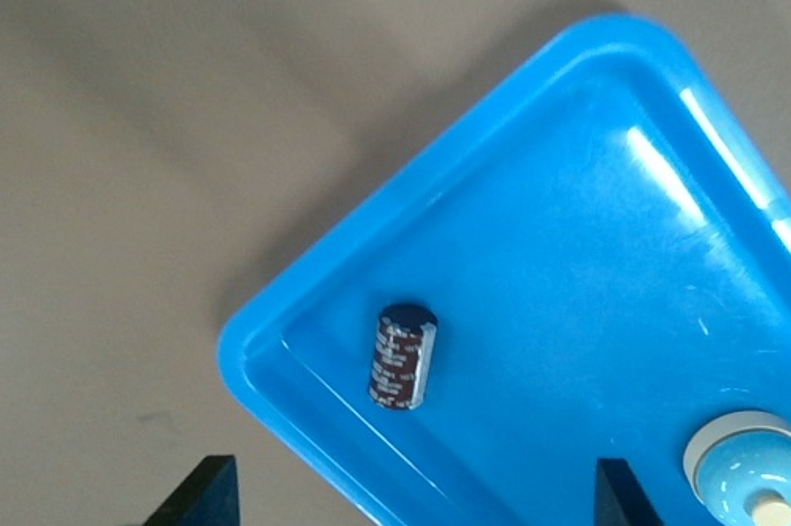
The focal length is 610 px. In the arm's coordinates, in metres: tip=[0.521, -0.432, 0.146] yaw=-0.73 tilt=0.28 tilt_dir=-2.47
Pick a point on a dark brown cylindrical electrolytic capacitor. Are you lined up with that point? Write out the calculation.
Dark brown cylindrical electrolytic capacitor: pixel (406, 329)
Spot straight below the gripper: (447, 277)
Error right in the image ≈ -0.018 m
Error up in the image ≈ -0.015 m
Image right, in the arm's axes = (cos(yaw), sin(yaw)) = (cos(-0.73), sin(-0.73)) = (0.745, -0.667)
Image up, in the arm's axes = (-sin(yaw), cos(yaw)) = (0.667, 0.745)
Move = error right × image right + error up × image up = -0.018 × (0.745, -0.667) + (-0.015) × (0.667, 0.745) = (-0.023, 0.001) m
Goal = tip + move = (0.521, -0.432) + (-0.023, 0.001) = (0.498, -0.431) m
Length of the move = √((-0.023)² + 0.001²) = 0.023 m
Lined up (within 0.02 m)? 0.023 ≥ 0.02, so no
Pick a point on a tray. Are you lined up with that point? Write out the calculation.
Tray: pixel (617, 270)
Spot straight below the gripper: (447, 277)
Error right in the image ≈ 0.085 m
Error up in the image ≈ 0.005 m
Image right, in the arm's axes = (cos(yaw), sin(yaw)) = (cos(-0.73), sin(-0.73)) = (0.745, -0.667)
Image up, in the arm's axes = (-sin(yaw), cos(yaw)) = (0.667, 0.745)
Move = error right × image right + error up × image up = 0.085 × (0.745, -0.667) + 0.005 × (0.667, 0.745) = (0.067, -0.053) m
Goal = tip + move = (0.521, -0.432) + (0.067, -0.053) = (0.588, -0.485) m
Length of the move = √(0.067² + (-0.053)²) = 0.085 m
Lined up (within 0.02 m)? 0.085 ≥ 0.02, so no
